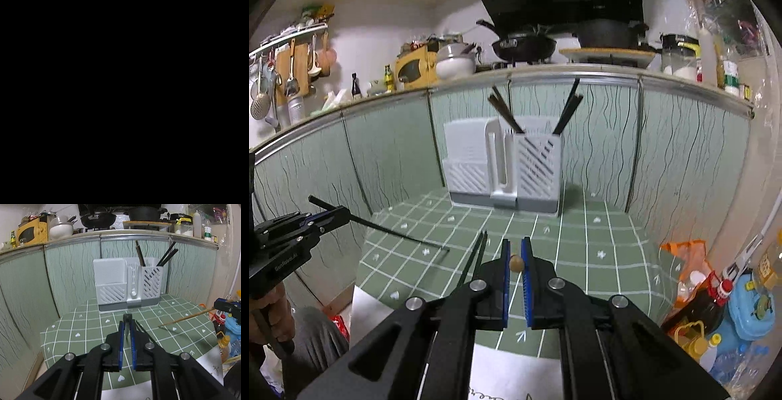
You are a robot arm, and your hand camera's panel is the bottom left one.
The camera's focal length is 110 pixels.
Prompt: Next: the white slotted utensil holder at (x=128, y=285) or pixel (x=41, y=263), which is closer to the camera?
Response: white slotted utensil holder at (x=128, y=285)

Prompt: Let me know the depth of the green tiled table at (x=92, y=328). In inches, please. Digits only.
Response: 14

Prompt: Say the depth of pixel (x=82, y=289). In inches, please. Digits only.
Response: 32

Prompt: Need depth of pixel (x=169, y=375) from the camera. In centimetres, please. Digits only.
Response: 5

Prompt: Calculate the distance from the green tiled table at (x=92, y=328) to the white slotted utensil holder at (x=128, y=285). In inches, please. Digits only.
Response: 7

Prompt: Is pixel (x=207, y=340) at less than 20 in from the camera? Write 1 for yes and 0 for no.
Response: 1

